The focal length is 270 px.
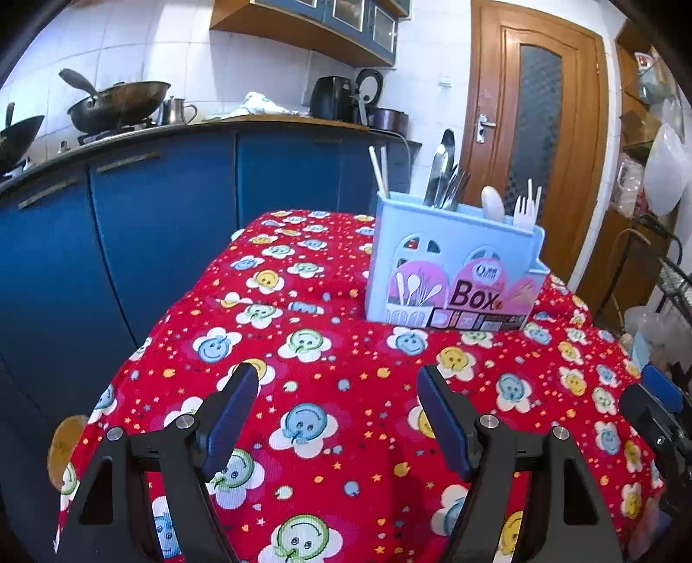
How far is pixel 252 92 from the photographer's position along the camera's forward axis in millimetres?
658

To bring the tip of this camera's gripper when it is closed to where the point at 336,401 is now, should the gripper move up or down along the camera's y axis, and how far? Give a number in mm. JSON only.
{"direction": "down", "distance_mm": 34}

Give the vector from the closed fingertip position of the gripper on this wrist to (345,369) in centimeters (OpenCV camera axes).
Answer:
(0.4, 1.8, 6.1)

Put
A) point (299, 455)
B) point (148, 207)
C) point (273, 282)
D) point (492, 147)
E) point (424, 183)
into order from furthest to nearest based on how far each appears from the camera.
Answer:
point (424, 183) → point (492, 147) → point (148, 207) → point (273, 282) → point (299, 455)

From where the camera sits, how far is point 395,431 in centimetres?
15.1

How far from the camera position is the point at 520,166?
110.6cm

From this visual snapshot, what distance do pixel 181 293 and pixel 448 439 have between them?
28.15 inches

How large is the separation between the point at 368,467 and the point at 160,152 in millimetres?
646

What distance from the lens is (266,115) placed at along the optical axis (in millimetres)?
573

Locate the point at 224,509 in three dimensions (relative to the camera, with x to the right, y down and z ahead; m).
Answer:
(-0.061, 0.111, 0.097)

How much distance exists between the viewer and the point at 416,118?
1.338 metres

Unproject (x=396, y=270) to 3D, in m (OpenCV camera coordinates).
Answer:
(0.047, -0.022, 0.218)

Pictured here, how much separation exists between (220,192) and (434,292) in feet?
1.978

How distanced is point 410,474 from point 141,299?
66.6 centimetres

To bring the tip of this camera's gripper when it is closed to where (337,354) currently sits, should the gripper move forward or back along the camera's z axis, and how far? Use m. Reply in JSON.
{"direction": "forward", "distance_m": 0.074}

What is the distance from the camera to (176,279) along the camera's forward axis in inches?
23.36

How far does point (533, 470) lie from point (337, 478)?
10.3cm

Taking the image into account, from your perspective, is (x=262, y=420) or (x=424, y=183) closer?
(x=262, y=420)

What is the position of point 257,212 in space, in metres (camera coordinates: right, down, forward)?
(-0.243, -0.246, 0.732)

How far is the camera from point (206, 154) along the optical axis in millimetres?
518

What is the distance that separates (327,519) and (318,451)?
43mm

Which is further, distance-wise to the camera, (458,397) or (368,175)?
(368,175)

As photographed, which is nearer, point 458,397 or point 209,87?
point 458,397

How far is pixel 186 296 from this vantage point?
244mm

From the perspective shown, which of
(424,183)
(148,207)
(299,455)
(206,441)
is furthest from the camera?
(424,183)

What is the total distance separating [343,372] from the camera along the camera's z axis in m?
0.189

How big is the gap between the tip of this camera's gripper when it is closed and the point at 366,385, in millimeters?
59
